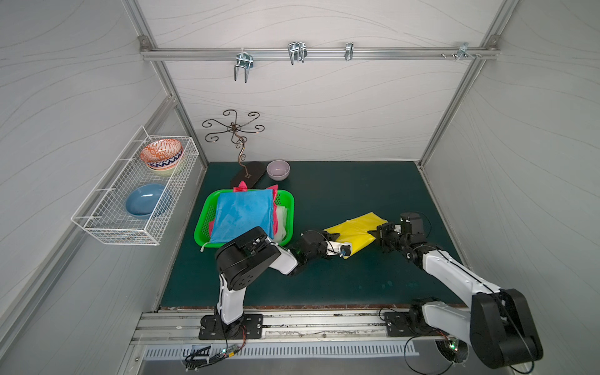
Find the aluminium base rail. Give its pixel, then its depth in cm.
(327, 327), 76.2 cm
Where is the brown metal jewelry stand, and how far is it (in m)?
(239, 140), 0.985 m
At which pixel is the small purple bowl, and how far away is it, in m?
(278, 171), 1.161 m
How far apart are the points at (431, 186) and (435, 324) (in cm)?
75.8
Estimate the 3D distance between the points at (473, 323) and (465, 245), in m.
0.62
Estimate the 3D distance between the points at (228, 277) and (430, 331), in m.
0.68
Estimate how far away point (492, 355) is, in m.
0.41
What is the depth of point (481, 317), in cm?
42.7
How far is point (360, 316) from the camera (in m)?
0.79
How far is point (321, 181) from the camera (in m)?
1.18
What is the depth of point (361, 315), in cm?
78.9
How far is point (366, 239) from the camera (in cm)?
83.2
